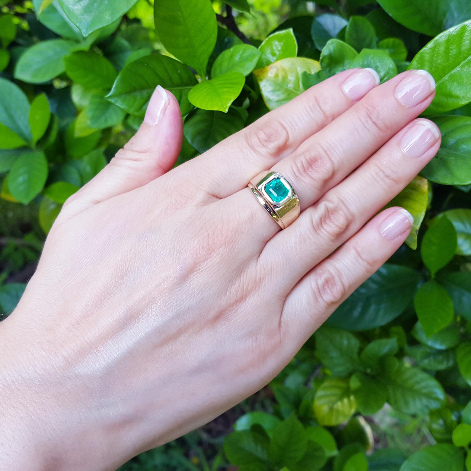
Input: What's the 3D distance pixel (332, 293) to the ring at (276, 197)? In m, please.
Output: approx 0.049 m
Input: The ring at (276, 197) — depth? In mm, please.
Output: It's 210 mm away.
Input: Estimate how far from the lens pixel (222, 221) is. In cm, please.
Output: The depth is 21.8 cm.
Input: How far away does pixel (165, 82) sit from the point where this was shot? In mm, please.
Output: Maybe 209 mm.
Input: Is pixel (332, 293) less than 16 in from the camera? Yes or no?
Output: yes
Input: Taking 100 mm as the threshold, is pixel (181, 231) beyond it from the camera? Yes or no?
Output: yes
